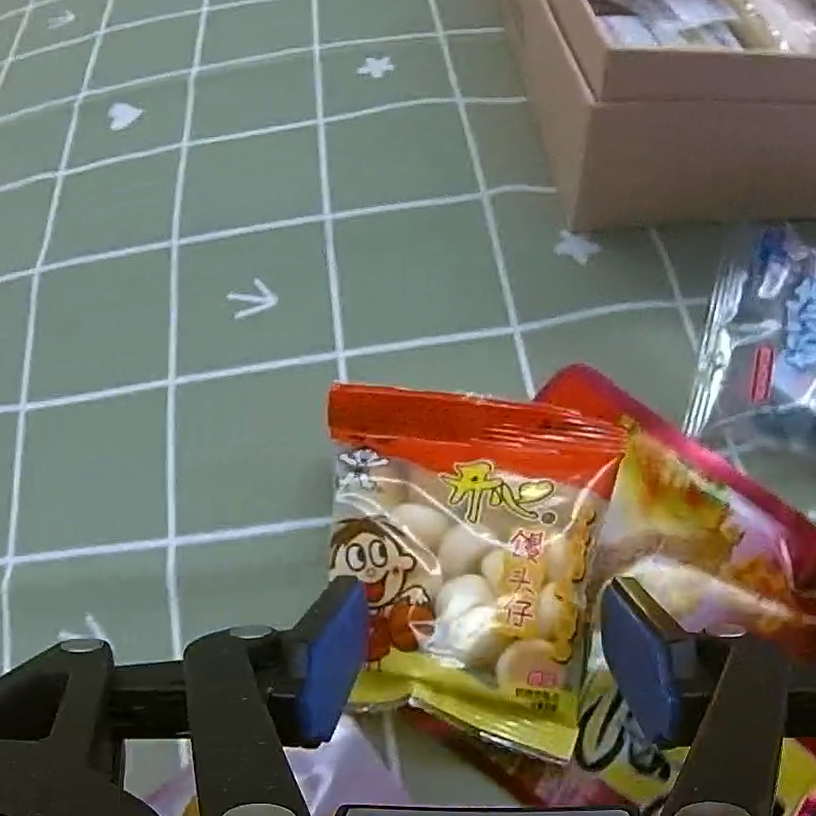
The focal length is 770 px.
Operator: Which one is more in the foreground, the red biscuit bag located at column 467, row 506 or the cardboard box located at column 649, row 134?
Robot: The red biscuit bag.
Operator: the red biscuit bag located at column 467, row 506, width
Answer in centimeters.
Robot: 6 cm.
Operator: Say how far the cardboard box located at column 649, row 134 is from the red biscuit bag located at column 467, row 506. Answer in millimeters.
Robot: 113 mm.
